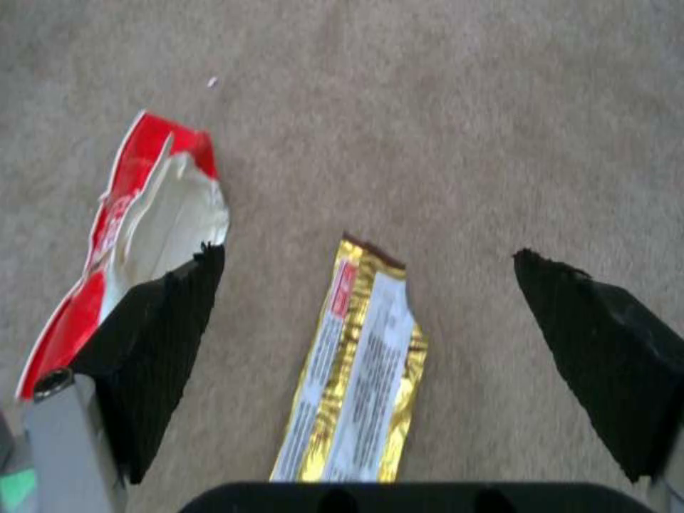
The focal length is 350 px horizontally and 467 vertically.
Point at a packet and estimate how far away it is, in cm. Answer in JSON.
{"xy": [359, 378], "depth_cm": 22.0}
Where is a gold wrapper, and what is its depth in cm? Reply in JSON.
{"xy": [300, 462], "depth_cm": 20.3}
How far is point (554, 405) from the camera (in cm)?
22.8
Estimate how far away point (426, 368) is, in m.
0.234
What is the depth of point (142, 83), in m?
0.310
